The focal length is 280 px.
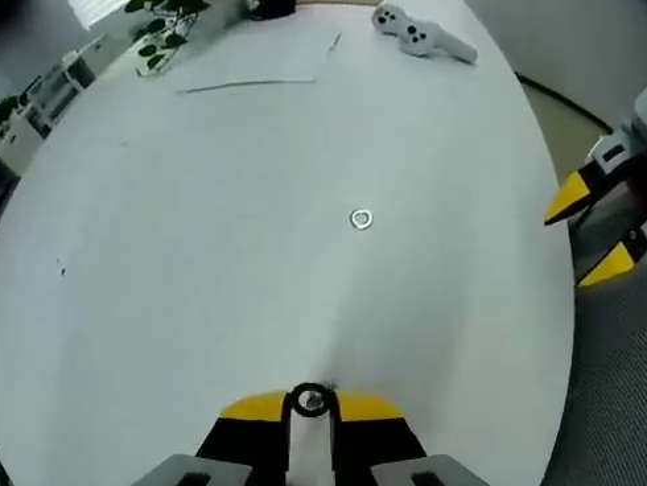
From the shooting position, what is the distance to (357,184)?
0.837ft

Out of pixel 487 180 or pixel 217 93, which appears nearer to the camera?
pixel 487 180

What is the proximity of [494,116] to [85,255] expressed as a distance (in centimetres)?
55.9

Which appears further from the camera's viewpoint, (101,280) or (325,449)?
(101,280)

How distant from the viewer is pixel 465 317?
19.4 centimetres

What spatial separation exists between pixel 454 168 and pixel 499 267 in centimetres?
10.9

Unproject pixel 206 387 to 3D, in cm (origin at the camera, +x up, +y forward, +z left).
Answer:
(-11.4, 18.6, 9.2)

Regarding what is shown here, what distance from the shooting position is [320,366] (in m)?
0.189

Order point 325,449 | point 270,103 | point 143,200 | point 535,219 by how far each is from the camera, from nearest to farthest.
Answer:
point 325,449, point 535,219, point 143,200, point 270,103

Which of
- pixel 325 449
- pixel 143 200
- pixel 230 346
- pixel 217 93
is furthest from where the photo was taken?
pixel 217 93

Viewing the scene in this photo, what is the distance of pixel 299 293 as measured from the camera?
0.215 meters

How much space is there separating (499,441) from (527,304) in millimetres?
118

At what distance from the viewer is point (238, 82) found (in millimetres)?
365

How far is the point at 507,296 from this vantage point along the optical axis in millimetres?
197

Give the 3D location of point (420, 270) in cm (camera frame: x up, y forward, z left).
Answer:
(-2.1, 21.4, -7.8)

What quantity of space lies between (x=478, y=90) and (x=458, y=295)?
12.35 inches

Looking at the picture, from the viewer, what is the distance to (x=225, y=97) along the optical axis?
0.351 meters

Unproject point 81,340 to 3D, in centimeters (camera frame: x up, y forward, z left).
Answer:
(-10.3, 21.1, 27.3)

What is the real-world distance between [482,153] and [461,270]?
0.146 meters

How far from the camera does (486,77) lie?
0.335m

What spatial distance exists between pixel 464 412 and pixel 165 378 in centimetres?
24.6

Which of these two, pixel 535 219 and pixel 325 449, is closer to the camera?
pixel 325 449

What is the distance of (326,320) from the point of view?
20.4cm
